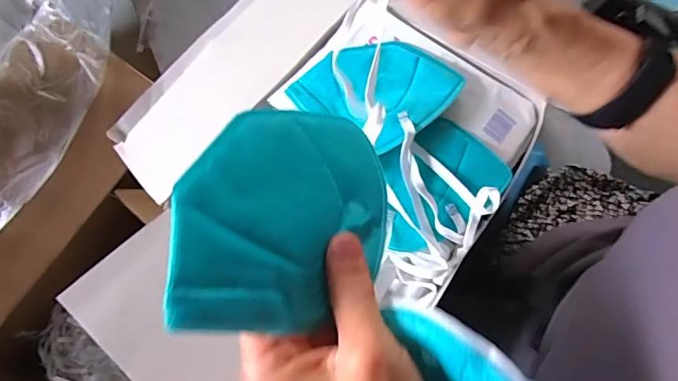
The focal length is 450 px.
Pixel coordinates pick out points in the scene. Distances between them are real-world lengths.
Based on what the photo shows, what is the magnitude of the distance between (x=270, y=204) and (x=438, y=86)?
20.3cm

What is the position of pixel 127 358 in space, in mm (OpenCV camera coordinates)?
(-141, 112, 300)

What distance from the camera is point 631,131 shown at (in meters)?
0.312

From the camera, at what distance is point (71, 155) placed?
55.0 centimetres

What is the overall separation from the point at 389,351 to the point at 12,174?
0.551m

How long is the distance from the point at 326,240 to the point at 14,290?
0.509 metres

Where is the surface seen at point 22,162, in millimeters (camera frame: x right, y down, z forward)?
(-385, -34, 546)

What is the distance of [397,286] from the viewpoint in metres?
0.358

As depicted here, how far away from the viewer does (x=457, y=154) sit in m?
0.352

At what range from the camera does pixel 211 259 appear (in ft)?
0.630

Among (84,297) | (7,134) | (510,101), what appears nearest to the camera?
(84,297)

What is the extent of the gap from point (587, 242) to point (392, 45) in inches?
9.53

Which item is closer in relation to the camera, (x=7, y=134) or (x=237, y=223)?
(x=237, y=223)

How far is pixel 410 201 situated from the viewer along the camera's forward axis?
34.2 centimetres

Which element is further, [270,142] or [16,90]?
[16,90]

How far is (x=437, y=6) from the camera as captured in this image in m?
0.265

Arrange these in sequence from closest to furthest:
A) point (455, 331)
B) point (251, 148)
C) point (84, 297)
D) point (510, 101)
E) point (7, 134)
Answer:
point (455, 331) < point (251, 148) < point (84, 297) < point (510, 101) < point (7, 134)

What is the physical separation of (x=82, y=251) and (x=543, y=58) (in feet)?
2.595

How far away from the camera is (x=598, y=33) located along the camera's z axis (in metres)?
0.281

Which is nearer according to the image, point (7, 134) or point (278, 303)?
point (278, 303)

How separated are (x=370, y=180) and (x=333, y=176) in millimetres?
22

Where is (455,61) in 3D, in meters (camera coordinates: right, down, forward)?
(0.095, -0.106, 0.369)

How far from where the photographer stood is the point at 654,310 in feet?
0.684
